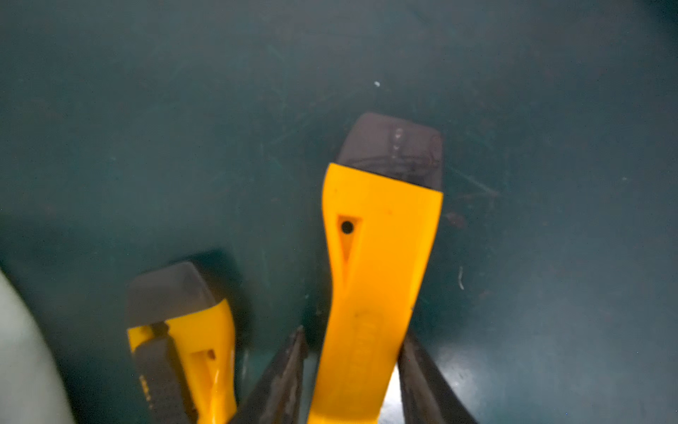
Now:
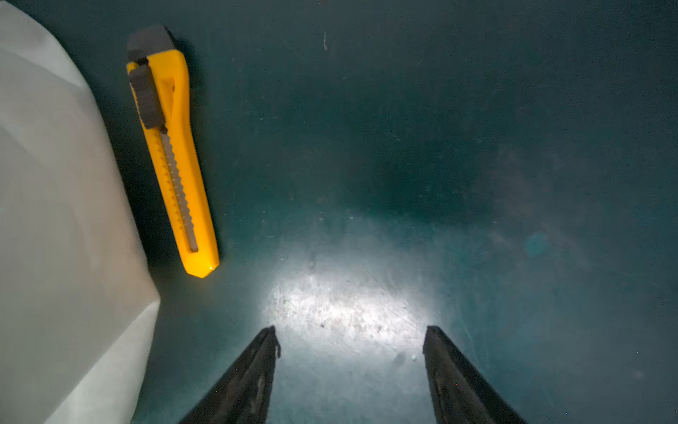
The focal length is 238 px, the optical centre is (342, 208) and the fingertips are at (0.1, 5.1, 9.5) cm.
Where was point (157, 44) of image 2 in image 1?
[186, 301]
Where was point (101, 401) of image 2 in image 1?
out of view
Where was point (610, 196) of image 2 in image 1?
out of view
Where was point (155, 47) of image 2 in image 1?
[182, 305]
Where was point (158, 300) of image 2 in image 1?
out of view
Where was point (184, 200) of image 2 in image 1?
out of view
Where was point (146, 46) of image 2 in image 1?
[165, 304]
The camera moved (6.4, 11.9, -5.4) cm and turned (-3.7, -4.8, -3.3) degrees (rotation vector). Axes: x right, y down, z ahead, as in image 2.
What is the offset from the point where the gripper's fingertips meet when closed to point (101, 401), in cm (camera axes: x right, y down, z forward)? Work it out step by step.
Same point in image 1: out of view, so can't triangulate
Estimated depth ≈ 14.1 cm
Right of the camera ≈ -14.4 cm
Down from the camera ≈ 10.7 cm
Offset = (right, down, depth) − fingertips = (-14.4, 10.7, 14.1) − (0.1, 5.1, 9.5) = (-14.5, 5.6, 4.6) cm
Between the fingers? no
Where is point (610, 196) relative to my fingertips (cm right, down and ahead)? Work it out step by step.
Same point in image 1: out of view, so can't triangulate
Estimated depth ≈ 13.4 cm
Right of the camera = (x − centre x) × depth ÷ focal length = (610 − 342) × 13.4 ÷ 238 = 15.1 cm
Down from the camera = (y − centre y) × depth ÷ focal length = (196 − 208) × 13.4 ÷ 238 = -0.7 cm
Offset = (right, down, depth) − fingertips = (15.1, -0.7, 13.4) − (0.1, 5.1, 9.5) = (15.0, -5.8, 3.9) cm
Between the fingers? no
